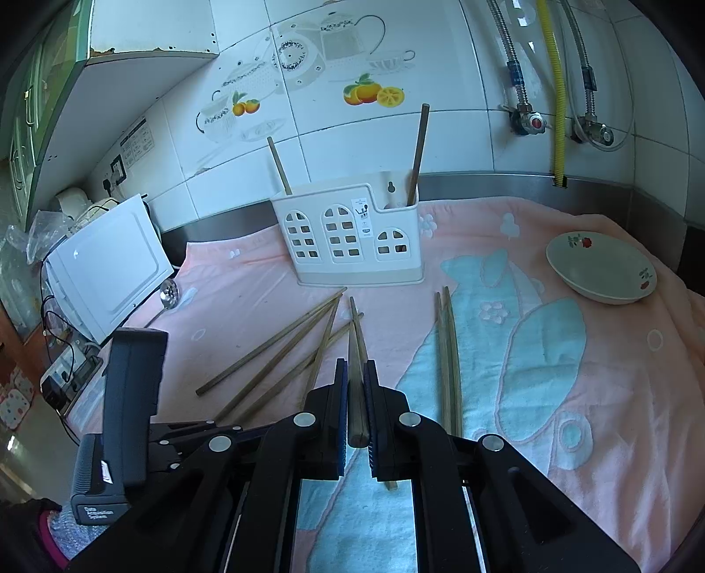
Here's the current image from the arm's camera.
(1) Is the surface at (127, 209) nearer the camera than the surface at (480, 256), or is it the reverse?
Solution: surface at (480, 256)
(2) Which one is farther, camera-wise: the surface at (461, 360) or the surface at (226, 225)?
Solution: surface at (226, 225)
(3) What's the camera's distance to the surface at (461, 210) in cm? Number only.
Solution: 39.8
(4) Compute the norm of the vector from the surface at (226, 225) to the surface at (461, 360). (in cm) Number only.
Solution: 54.8
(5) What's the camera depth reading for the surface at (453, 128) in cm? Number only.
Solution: 35.1
